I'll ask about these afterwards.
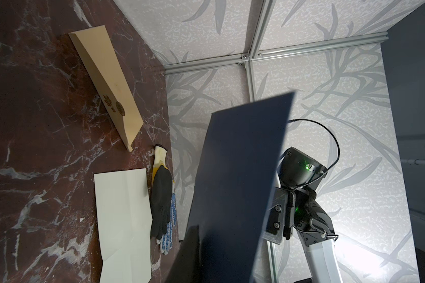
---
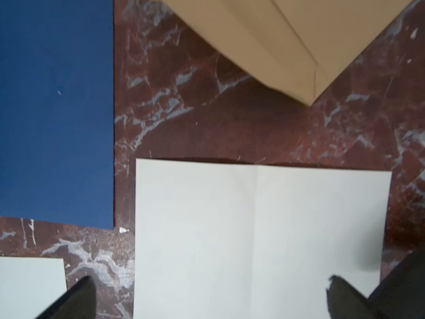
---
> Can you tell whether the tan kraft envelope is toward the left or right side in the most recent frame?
right
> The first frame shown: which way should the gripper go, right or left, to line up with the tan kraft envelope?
left
